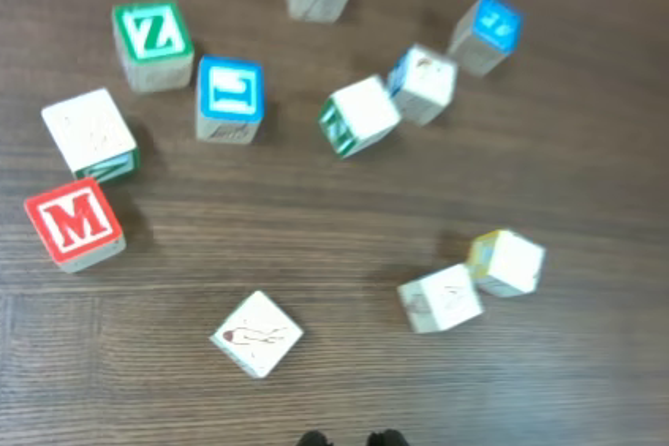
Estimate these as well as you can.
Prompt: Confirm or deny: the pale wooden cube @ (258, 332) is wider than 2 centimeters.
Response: yes

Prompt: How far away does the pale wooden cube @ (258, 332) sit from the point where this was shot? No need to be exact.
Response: 24 centimeters

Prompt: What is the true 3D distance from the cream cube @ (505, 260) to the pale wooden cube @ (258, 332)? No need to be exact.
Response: 15 centimeters

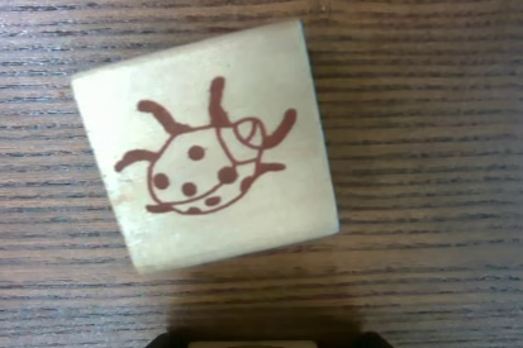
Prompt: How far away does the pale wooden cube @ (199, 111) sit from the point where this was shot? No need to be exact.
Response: 5 centimeters

